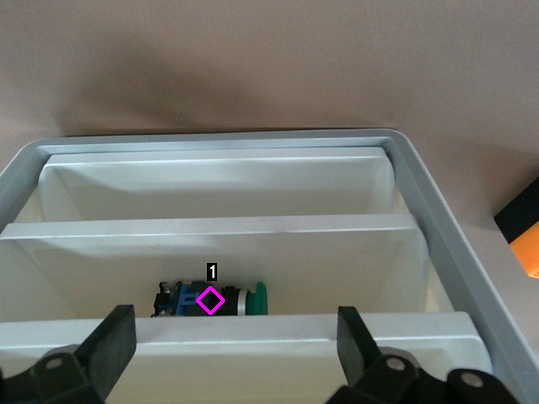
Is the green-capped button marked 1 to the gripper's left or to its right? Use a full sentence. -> The lateral correction needed for the green-capped button marked 1 is to the left.
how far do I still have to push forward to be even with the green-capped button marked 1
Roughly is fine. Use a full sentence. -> Ignoring sideways offset, the green-capped button marked 1 is ahead of the fingertips along the approach axis by 8 centimeters.
